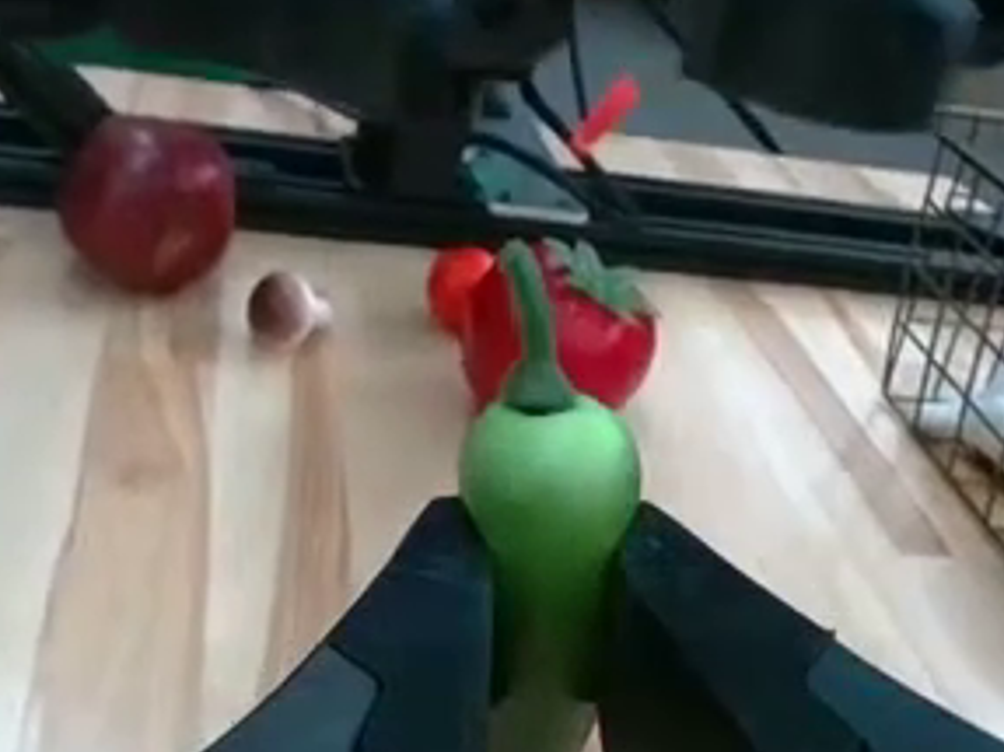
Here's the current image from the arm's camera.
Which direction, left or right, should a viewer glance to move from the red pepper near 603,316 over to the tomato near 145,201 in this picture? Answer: Left
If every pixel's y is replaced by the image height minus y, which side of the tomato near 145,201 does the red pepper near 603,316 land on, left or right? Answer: Right
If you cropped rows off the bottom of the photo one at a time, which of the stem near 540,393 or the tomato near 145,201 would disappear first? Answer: The stem
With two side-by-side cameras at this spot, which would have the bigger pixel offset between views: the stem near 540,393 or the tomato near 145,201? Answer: The stem
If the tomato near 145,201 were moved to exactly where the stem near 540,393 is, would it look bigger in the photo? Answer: Yes
